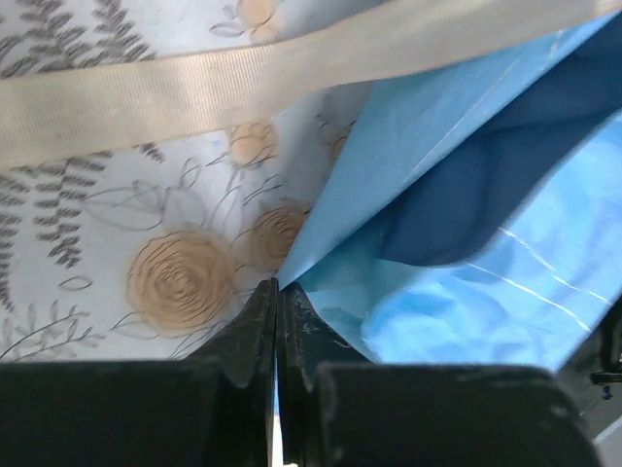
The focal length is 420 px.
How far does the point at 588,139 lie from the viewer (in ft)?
0.40

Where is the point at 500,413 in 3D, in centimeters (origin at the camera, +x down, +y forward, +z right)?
(1.3, 3.1, 1.4)

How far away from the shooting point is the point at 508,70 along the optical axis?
11.9 cm

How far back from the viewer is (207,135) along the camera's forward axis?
14.2 cm

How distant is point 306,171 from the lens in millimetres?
163

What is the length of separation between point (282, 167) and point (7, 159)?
0.09m

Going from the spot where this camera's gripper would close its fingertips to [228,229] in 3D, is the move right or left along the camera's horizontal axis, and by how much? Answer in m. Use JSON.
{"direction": "left", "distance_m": 0.020}

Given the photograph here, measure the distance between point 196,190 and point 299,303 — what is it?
5.8cm

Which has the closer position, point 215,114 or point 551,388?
point 551,388

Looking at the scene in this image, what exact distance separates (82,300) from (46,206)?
3.3cm

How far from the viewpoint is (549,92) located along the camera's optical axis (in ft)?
0.43

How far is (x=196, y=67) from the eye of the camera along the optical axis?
0.14 m

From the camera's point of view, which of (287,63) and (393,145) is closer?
(393,145)

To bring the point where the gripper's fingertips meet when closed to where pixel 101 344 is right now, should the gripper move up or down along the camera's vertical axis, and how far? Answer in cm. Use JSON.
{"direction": "down", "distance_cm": 1.9}

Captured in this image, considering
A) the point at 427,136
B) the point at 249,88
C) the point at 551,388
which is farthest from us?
the point at 249,88

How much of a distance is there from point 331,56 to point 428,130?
52 mm

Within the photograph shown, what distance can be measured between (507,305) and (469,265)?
0.02m

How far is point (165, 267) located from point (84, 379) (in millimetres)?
120

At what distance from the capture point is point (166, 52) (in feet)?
0.43

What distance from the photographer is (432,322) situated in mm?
140

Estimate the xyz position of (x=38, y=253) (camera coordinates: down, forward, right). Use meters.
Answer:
(0.006, 0.126, -0.086)

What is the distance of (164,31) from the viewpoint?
128 mm

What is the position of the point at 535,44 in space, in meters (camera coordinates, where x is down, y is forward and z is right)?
(-0.052, 0.118, 0.061)

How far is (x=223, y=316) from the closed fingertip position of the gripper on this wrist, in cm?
3.0

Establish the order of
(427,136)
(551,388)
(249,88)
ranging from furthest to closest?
(249,88), (427,136), (551,388)

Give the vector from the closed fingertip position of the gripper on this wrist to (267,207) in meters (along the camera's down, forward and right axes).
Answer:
(-0.030, 0.010, -0.006)
